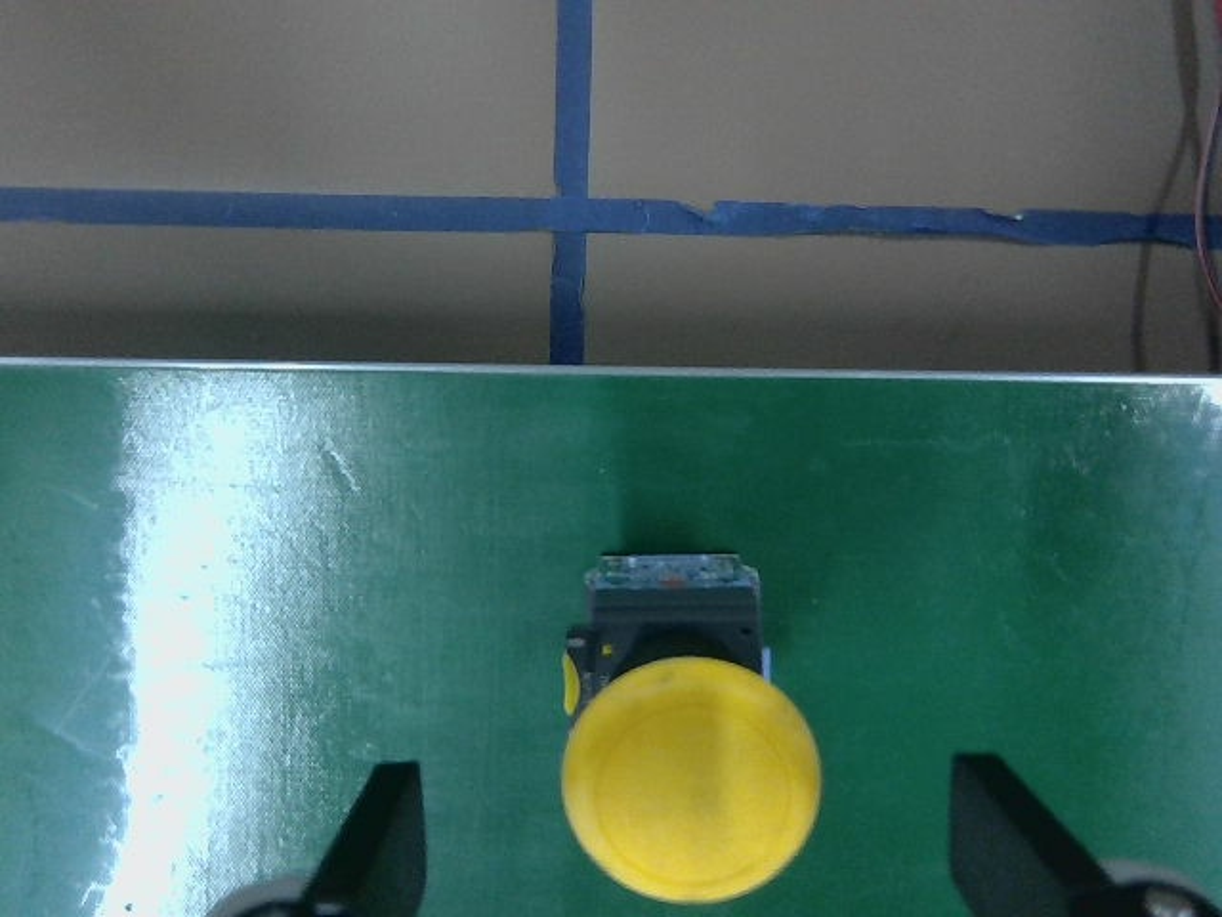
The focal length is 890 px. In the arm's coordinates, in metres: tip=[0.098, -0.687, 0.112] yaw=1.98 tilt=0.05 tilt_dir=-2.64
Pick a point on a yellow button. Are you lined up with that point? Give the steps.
Yellow button: at (694, 782)
Where the gripper would land: (680, 778)
Gap right in the image ≈ 0.001 m
Gap up in the image ≈ 0.006 m
Image right, in the arm's axes = (cos(yaw), sin(yaw)) = (cos(1.98), sin(1.98)) = (-0.398, 0.917)
Image up, in the arm's axes = (-sin(yaw), cos(yaw)) = (-0.917, -0.398)
Move = gap right × image right + gap up × image up = 0.001 × (-0.398, 0.917) + 0.006 × (-0.917, -0.398) = (-0.006, -0.001) m
New position = tip + move = (0.098, -0.687) + (-0.006, -0.001) = (0.092, -0.688) m
Length of the move = √((-0.006)² + (-0.001)²) = 0.006 m
Lined up (within 0.02 m)? 0.006 < 0.02, so yes
